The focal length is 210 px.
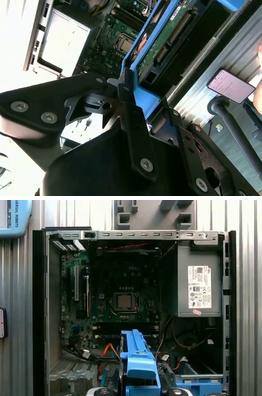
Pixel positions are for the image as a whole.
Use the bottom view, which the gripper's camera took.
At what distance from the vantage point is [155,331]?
50.3 cm

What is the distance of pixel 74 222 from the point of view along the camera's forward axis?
0.52m

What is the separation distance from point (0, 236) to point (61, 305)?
0.22 meters

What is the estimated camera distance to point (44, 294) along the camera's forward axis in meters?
0.35

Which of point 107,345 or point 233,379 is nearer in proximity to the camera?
point 233,379

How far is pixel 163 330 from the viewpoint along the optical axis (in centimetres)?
52.3

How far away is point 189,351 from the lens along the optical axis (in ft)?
1.71

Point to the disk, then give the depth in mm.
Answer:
[140, 372], 127 mm

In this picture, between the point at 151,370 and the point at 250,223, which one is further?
the point at 250,223

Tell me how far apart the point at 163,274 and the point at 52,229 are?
0.899 feet

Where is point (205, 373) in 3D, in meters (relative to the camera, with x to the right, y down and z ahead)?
(0.144, 0.145, 0.401)

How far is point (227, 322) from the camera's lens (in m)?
0.37

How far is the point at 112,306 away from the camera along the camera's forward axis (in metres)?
0.51

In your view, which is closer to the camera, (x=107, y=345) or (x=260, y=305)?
(x=107, y=345)

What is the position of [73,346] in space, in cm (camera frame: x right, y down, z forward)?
(-12.7, 10.7, 45.0)

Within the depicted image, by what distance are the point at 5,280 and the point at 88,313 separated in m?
0.25

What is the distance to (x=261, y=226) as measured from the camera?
0.55m

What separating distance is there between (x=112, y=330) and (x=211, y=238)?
29.6 cm
